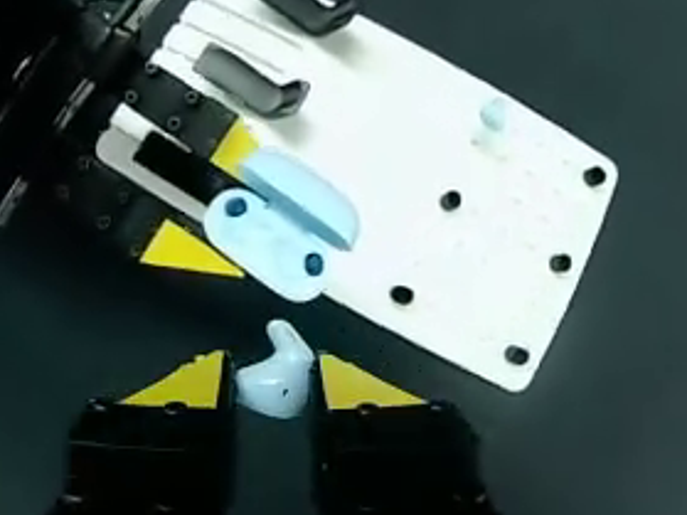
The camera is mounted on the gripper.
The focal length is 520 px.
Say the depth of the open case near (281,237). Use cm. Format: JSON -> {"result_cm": 18.0}
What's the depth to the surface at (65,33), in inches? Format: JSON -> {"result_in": 6.4}
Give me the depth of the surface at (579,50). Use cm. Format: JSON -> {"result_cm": 32.0}
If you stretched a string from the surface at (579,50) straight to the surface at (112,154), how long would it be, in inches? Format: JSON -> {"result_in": 12.7}
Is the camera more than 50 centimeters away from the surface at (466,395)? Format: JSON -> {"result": false}
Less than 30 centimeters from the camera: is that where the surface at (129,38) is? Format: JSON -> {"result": true}
